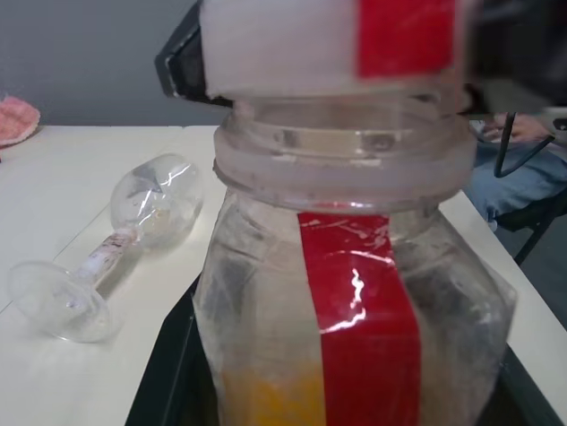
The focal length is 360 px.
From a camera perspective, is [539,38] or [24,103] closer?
[539,38]

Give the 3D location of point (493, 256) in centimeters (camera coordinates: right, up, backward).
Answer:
(19.8, -4.1, -33.0)

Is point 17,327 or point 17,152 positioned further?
point 17,152

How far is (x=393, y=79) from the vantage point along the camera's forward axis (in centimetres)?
6.1

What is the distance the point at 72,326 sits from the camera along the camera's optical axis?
9.97 inches

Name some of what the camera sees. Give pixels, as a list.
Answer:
- wine glass [114,254]

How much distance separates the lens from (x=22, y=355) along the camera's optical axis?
23.8cm

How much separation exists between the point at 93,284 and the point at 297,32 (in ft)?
0.874

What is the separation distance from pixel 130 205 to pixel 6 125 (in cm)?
50.9

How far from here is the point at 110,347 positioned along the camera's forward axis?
24.0cm

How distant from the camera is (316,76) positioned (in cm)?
6.2

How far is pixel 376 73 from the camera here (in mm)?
60

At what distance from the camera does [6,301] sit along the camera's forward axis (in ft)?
0.922

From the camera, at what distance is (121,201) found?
1.060 feet

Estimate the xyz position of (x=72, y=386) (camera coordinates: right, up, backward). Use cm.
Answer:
(-13.0, -10.7, -21.7)

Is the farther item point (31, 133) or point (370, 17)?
point (31, 133)

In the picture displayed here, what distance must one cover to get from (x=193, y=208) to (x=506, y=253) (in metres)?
0.311

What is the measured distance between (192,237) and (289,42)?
305mm
